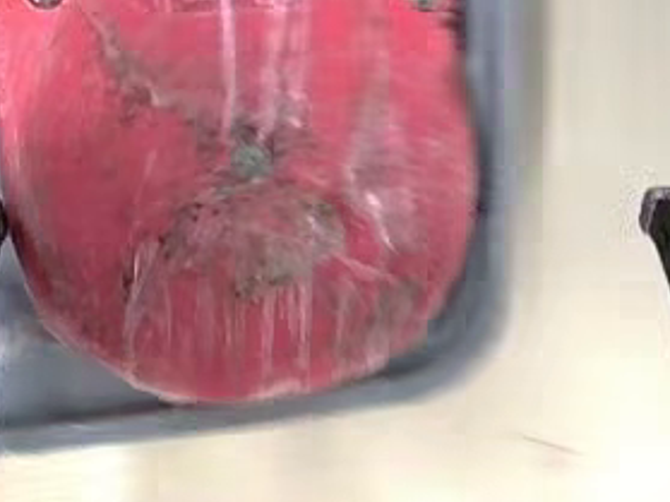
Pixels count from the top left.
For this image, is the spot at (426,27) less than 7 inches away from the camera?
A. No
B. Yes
B. Yes
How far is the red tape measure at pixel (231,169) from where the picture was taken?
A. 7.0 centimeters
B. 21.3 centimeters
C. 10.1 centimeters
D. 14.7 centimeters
C. 10.1 centimeters
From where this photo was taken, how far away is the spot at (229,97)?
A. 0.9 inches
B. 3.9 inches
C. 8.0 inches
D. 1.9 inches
B. 3.9 inches
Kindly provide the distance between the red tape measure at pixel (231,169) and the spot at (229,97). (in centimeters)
0.8 centimeters
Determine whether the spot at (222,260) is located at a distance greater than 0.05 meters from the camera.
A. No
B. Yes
B. Yes
